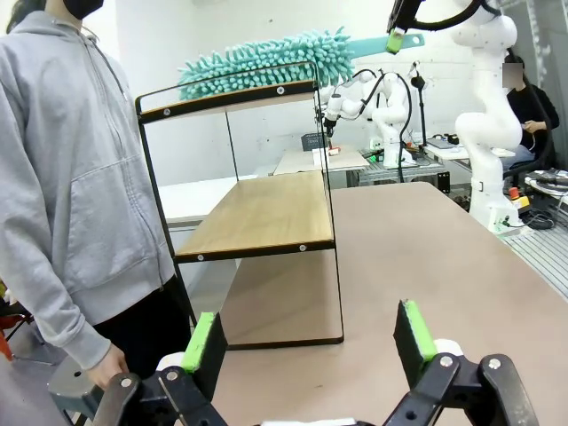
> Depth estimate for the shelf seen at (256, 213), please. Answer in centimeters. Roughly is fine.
About 50 centimeters
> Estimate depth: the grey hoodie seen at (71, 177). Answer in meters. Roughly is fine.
About 0.46 meters
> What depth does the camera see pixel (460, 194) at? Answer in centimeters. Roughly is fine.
About 331 centimeters
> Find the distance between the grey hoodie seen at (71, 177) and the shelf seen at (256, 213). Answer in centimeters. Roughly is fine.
About 32 centimeters
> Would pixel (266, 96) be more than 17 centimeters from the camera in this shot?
Yes
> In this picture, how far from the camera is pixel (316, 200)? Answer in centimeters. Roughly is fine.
About 52 centimeters
